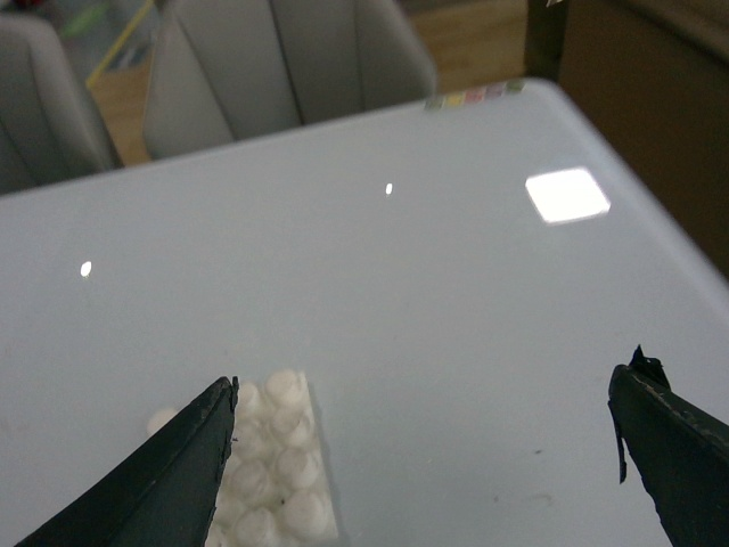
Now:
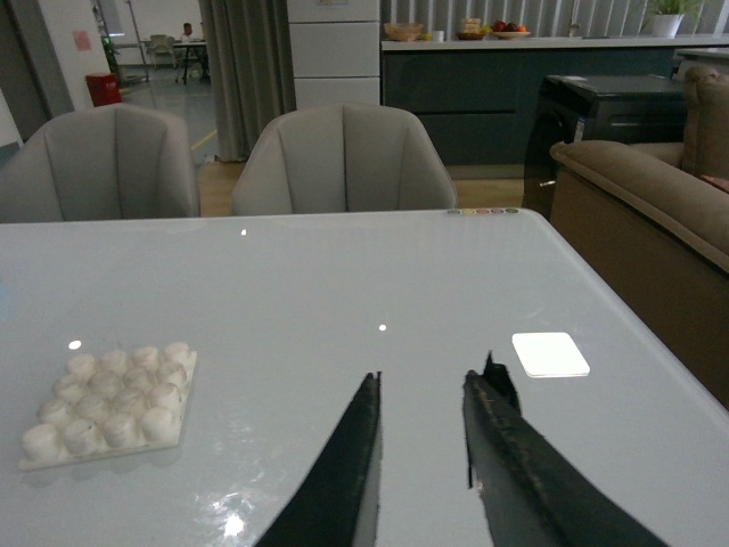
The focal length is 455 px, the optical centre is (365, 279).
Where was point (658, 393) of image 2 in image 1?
out of view
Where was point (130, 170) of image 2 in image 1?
[10, 112]
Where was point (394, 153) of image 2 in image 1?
[344, 22]
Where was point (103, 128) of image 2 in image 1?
out of view
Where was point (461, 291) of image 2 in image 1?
[452, 250]
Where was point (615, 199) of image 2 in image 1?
[651, 20]
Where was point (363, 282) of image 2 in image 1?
[318, 253]
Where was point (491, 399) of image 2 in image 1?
on the gripper
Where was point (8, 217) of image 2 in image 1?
out of view
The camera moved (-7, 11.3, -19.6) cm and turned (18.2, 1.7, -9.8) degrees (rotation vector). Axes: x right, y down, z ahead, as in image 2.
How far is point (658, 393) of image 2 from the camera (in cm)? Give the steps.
Match in image 1: out of view, so can't triangulate
Depth by eye ≈ 45.9 cm
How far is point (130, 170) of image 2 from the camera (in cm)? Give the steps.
Match in image 1: (10, 112)
Lens distortion: small
Corrected for the turn = (10, 112) rotated by (-18.2, -1.7, 9.8) degrees = (38, 207)
Disparity in x = 38 - 130 = -92 px
Pixels from centre = 38 - 365 = -327 px
Depth = (focal length * move right - pixels from centre * move ahead) / disparity = (455 * (-7) - (-327) * (-19.6)) / (-92) = (-3185 - 6409.2) / (-92) = -9594.2 / (-92) = 104.3 cm
